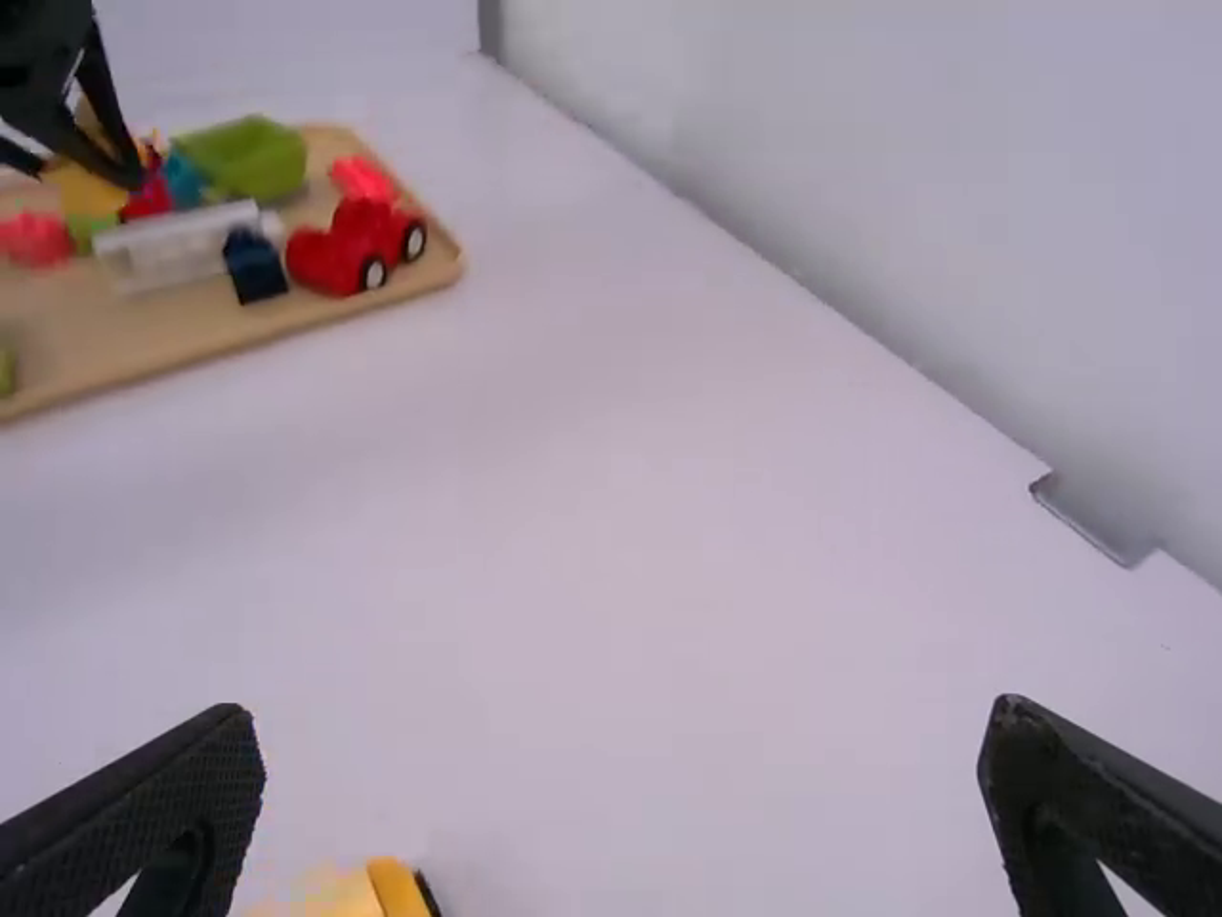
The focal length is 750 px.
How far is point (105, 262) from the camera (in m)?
0.45
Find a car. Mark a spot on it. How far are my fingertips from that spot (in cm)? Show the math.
Where the fingertips would meet: pixel (618, 742), depth ≈ 9.5 cm
Car: pixel (346, 258), depth ≈ 47.5 cm
Ahead = object depth − fingertip depth = 47.5 − 9.5 = 38.0 cm
Right of the fingertips ≈ -17.1 cm
Down from the fingertips ≈ -16.8 cm
Straight-line distance = √(ahead² + right² + down²) = √(38.0² + (-17.1)² + (-16.8)²) = 44.9 cm
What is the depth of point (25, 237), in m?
0.48
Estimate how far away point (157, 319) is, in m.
0.47
